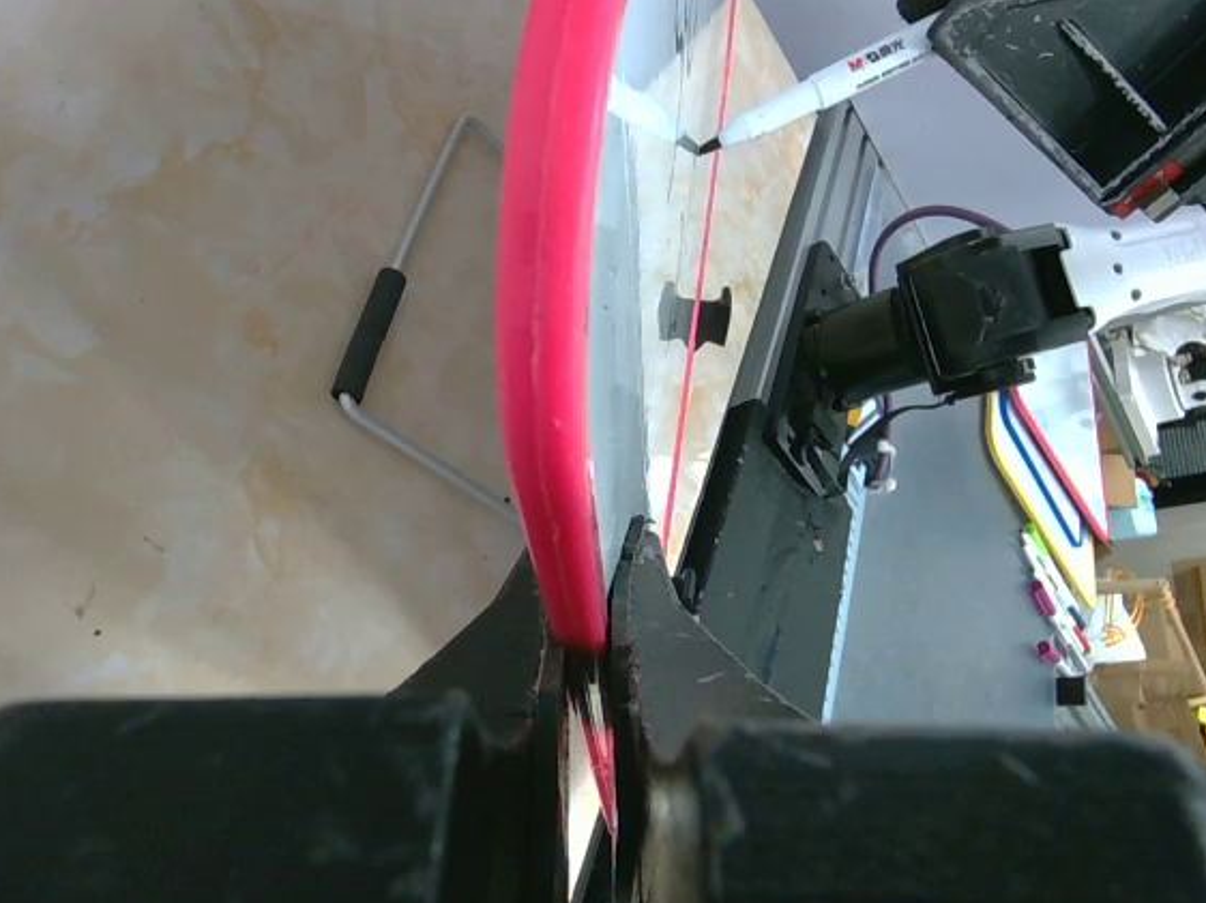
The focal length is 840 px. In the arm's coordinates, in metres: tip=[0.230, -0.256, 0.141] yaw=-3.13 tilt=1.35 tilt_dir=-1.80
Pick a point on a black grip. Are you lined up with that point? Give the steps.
Black grip: pixel (380, 309)
Where the gripper would land if it went straight down: (258, 633)
Offset right in the picture: about 0.024 m
Offset up in the picture: about 0.114 m
Picture right, in the arm's axes = (cos(yaw), sin(yaw)) = (cos(-3.13), sin(-3.13)) = (-1.000, -0.012)
Picture up, in the arm's axes = (-sin(yaw), cos(yaw)) = (0.012, -1.000)
Move = offset right * picture right + offset up * picture up = 0.024 * (-1.000, -0.012) + 0.114 * (0.012, -1.000) = (-0.023, -0.114) m
Goal = tip + move = (0.230, -0.256) + (-0.023, -0.114) = (0.207, -0.370) m
Distance to move = sqrt((-0.023)^2 + (-0.114)^2) = 0.116 m
Lined up (within 0.02 m)? 0.116 >= 0.02, so no
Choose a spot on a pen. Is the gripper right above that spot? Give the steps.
Pen: pixel (904, 48)
Where the gripper would land if it went straight down: (258, 633)
Offset right in the picture: about 0.075 m
Offset up in the picture: about 0.144 m
Picture right, in the arm's axes = (cos(yaw), sin(yaw)) = (cos(-3.13), sin(-3.13)) = (-1.000, -0.012)
Picture up, in the arm's axes = (-sin(yaw), cos(yaw)) = (0.012, -1.000)
Move = offset right * picture right + offset up * picture up = 0.075 * (-1.000, -0.012) + 0.144 * (0.012, -1.000) = (-0.073, -0.145) m
Goal = tip + move = (0.230, -0.256) + (-0.073, -0.145) = (0.157, -0.401) m
Distance to move = sqrt((-0.073)^2 + (-0.145)^2) = 0.162 m
Lined up (within 0.02 m)? 0.162 >= 0.02, so no
